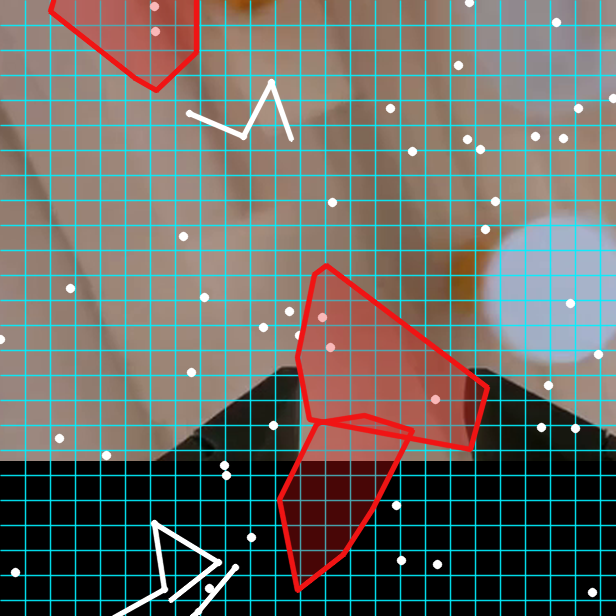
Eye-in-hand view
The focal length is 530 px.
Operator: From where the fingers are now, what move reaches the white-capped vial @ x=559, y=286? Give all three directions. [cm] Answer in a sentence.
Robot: Seen from the gripper's frame, the fingertips reach the white-capped vial @ x=559, y=286 by moving 5.6 centimeters to the right, 0.3 centimeters up and 5.5 centimeters forward.
